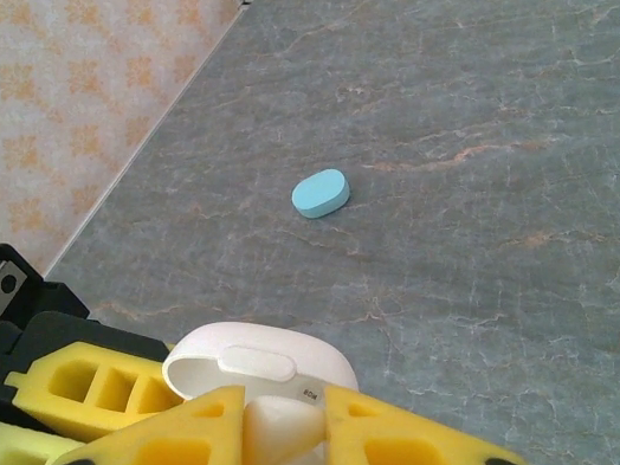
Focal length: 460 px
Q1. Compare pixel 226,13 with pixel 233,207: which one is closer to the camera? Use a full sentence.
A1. Of pixel 226,13 and pixel 233,207, the camera is closer to pixel 233,207.

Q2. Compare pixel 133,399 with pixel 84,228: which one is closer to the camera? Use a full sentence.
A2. Of pixel 133,399 and pixel 84,228, the camera is closer to pixel 133,399.

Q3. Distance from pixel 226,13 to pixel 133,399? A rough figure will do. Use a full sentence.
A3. A string stretched from pixel 133,399 to pixel 226,13 would measure 86 centimetres.

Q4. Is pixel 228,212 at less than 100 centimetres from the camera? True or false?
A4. true

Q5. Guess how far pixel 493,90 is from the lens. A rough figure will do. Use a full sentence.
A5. Pixel 493,90 lies at roughly 48 centimetres from the camera.

